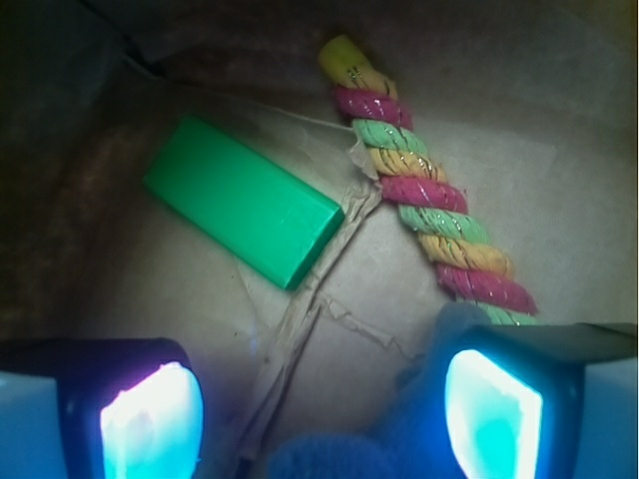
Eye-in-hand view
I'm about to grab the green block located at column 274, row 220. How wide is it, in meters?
The green block located at column 274, row 220: about 0.029 m.
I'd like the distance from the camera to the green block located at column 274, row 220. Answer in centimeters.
Maybe 9.8 cm.
